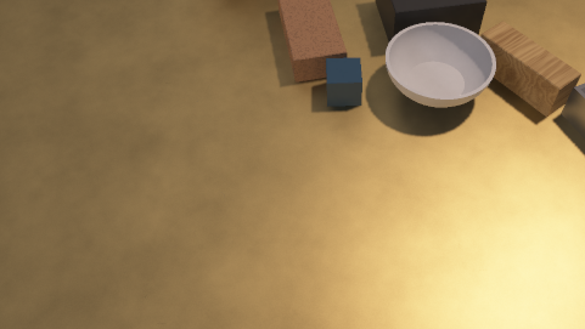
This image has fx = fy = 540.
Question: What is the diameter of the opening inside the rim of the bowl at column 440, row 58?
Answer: roughly 0.09 metres

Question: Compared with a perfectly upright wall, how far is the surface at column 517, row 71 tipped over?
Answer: roughly 0°

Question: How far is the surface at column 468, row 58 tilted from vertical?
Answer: roughly 39°

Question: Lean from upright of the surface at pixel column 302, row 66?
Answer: roughly 1°

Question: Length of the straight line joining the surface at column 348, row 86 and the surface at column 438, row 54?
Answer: roughly 0.10 metres

